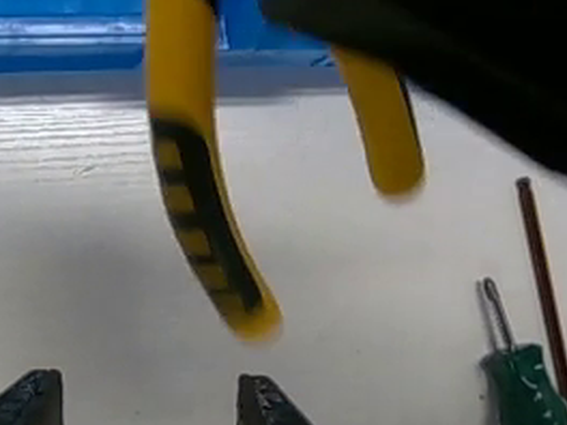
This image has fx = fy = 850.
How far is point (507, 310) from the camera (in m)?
0.445
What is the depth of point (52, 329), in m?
0.371
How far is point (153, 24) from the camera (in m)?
0.162
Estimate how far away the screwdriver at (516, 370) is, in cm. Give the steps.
Real span ~ 2.7 cm
Edges: (492, 382), (543, 358)
Apparent span = sqrt((543 - 492)**2 + (382 - 358)**2) = 56 px
Depth = focal length * real span / apparent span = 850 * 2.7 / 56 = 41.0 cm
